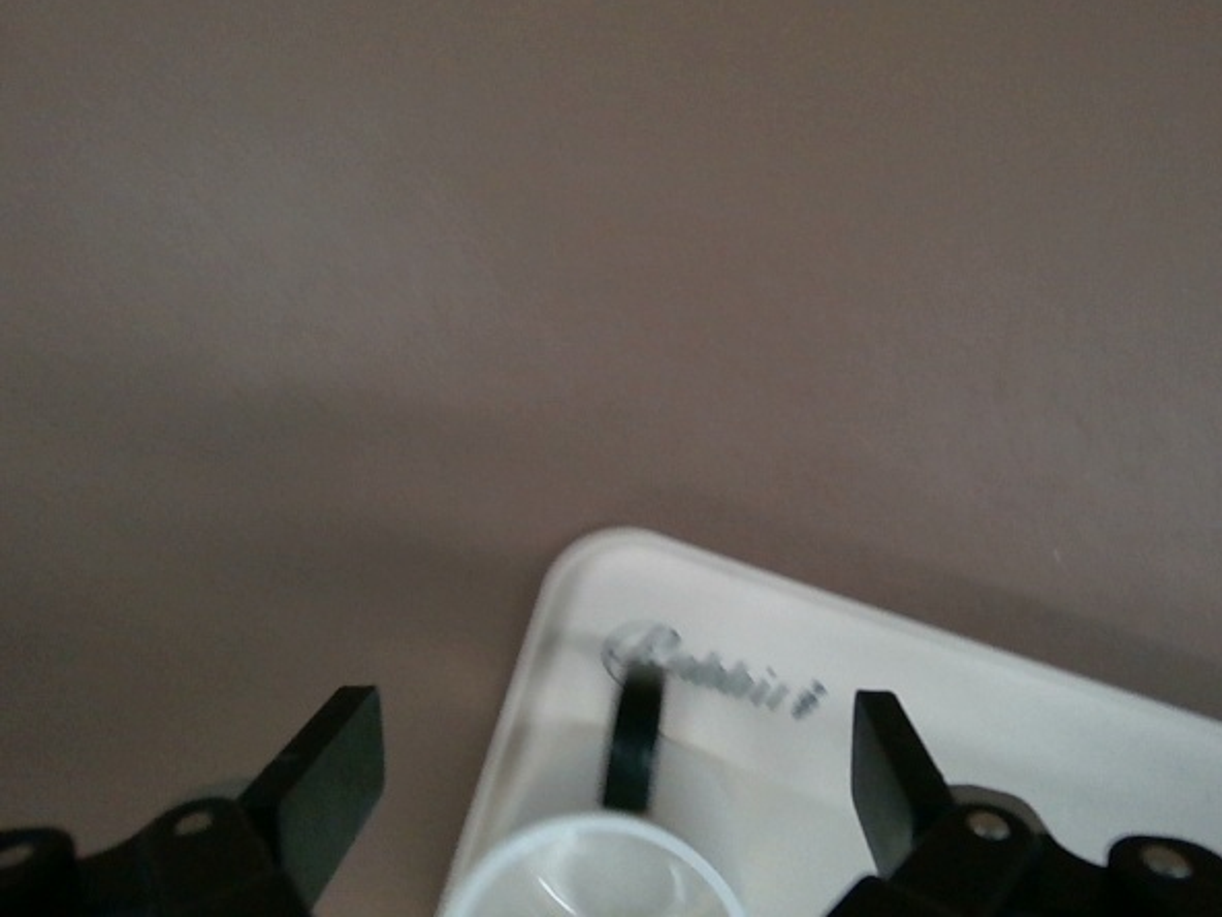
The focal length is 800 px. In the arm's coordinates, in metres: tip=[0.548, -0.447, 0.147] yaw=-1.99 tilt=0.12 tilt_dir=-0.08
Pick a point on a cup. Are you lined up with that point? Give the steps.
Cup: at (570, 866)
Spot straight below the gripper: (657, 600)
Gap right in the picture ≈ -0.031 m
Gap up in the picture ≈ -0.086 m
Picture right, in the arm's axes = (cos(yaw), sin(yaw)) = (cos(-1.99), sin(-1.99)) = (-0.407, -0.913)
Picture up, in the arm's axes = (-sin(yaw), cos(yaw)) = (0.913, -0.407)
Move = gap right × picture right + gap up × picture up = -0.031 × (-0.407, -0.913) + (-0.086) × (0.913, -0.407) = (-0.066, 0.063) m
Target = tip + move = (0.548, -0.447) + (-0.066, 0.063) = (0.482, -0.384) m
Length of the move = √((-0.066)² + 0.063²) = 0.091 m
Lined up (within 0.02 m)? 0.091 ≥ 0.02, so no
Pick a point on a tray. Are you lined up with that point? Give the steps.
Tray: at (768, 657)
Spot straight below the gripper: (657, 600)
Gap right in the picture ≈ 0.042 m
Gap up in the picture ≈ -0.023 m
Picture right, in the arm's axes = (cos(yaw), sin(yaw)) = (cos(-1.99), sin(-1.99)) = (-0.407, -0.913)
Picture up, in the arm's axes = (-sin(yaw), cos(yaw)) = (0.913, -0.407)
Move = gap right × picture right + gap up × picture up = 0.042 × (-0.407, -0.913) + (-0.023) × (0.913, -0.407) = (-0.038, -0.029) m
Target = tip + move = (0.548, -0.447) + (-0.038, -0.029) = (0.510, -0.476) m
Length of the move = √((-0.038)² + (-0.029)²) = 0.048 m
Lined up (within 0.02 m)? 0.048 ≥ 0.02, so no
